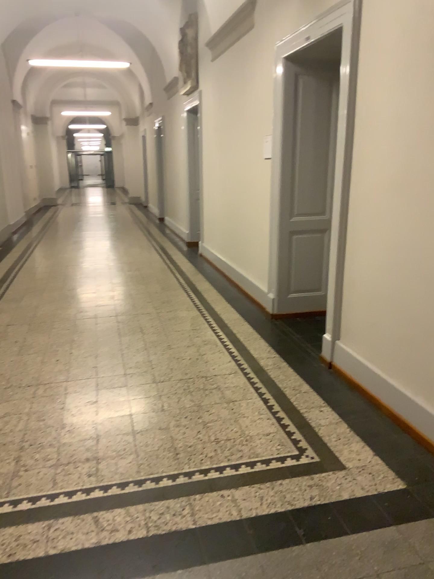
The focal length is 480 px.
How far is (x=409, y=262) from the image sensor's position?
106 inches

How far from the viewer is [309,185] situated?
14.6 feet

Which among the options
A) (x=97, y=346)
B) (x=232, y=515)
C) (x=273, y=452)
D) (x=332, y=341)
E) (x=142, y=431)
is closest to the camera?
(x=232, y=515)

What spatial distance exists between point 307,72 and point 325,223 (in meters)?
1.37

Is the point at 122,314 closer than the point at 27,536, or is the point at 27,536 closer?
the point at 27,536

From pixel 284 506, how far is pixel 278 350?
1816 mm

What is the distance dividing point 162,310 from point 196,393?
69.3 inches

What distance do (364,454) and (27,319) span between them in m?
3.41

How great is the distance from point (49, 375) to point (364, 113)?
9.12ft

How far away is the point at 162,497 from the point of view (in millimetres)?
2182

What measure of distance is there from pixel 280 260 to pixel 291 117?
1.28m

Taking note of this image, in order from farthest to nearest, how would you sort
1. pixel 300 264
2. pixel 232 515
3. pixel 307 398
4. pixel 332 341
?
pixel 300 264
pixel 332 341
pixel 307 398
pixel 232 515

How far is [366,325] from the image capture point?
10.5 feet

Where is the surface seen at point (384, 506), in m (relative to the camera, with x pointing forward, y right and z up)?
(2.10, 0.74, -0.98)

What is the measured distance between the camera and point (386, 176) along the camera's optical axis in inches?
112

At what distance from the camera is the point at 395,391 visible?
281 cm

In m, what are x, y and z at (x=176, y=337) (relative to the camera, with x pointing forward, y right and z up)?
(4.16, -0.35, -0.47)

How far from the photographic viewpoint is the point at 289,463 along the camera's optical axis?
2.41m

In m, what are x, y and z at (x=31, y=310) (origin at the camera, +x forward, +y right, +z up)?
(4.88, -1.88, -0.27)

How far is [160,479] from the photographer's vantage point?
2.31 meters

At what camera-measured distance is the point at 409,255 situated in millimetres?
2676

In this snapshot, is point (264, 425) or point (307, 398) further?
point (307, 398)

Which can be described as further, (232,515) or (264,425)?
(264,425)
